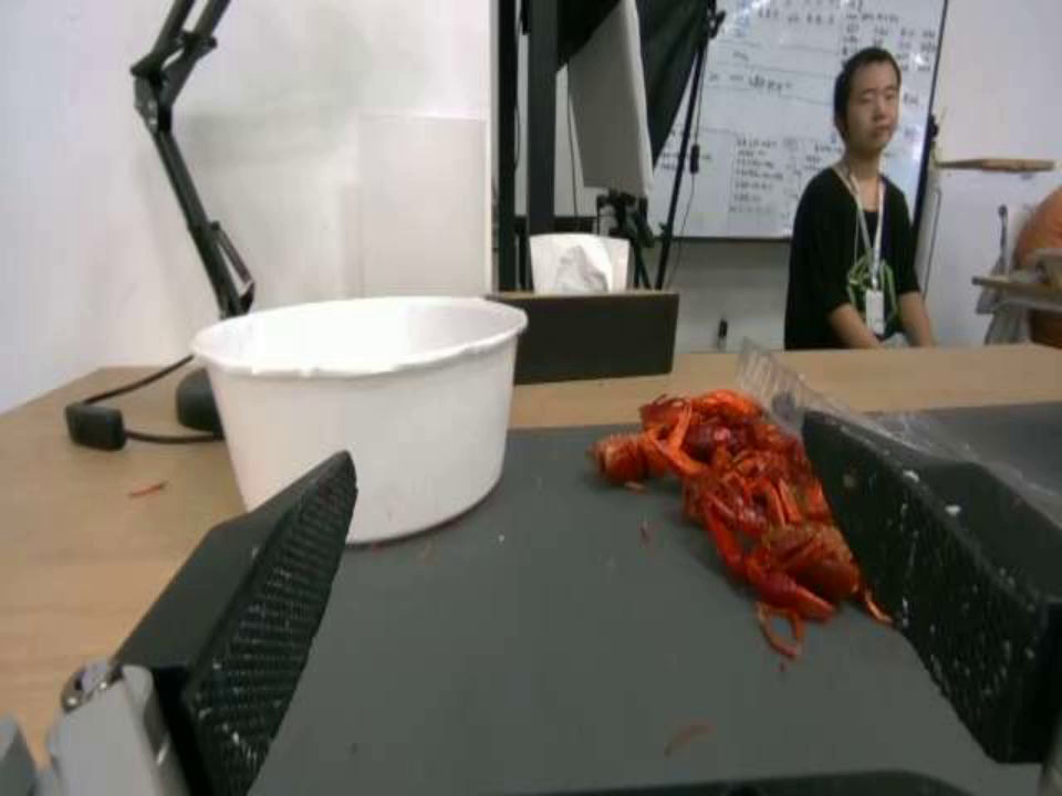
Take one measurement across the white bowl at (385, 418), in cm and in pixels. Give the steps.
Real size ≈ 18.2 cm
Opposite edges: (224, 431), (509, 409)
Apparent size = √((509 - 224)² + (431 - 409)²) = 286 px
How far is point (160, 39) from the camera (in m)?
0.51
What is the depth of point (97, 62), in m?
0.60
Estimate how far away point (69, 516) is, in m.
0.37
